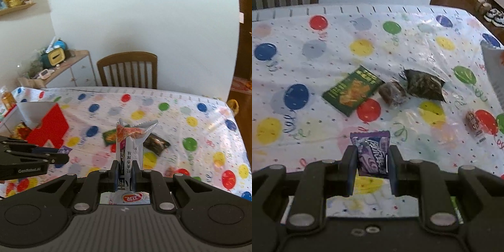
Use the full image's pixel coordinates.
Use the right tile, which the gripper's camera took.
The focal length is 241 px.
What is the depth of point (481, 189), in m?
0.076
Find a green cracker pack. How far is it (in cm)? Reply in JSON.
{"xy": [353, 90], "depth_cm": 35.2}
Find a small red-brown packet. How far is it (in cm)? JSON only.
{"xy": [474, 124], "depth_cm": 33.5}
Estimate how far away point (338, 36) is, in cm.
45.1
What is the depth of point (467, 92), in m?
0.391
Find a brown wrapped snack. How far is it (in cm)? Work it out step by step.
Location: (393, 93)
Edges: (385, 82), (400, 104)
Apparent size = √((400 - 385)² + (104 - 82)²) = 27 px
Actual size ≈ 3.8 cm
Distance = focal length · actual size / apparent size = 241 · 3.8 / 27 = 33.9 cm
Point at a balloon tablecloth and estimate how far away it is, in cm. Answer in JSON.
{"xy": [321, 56], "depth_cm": 40.8}
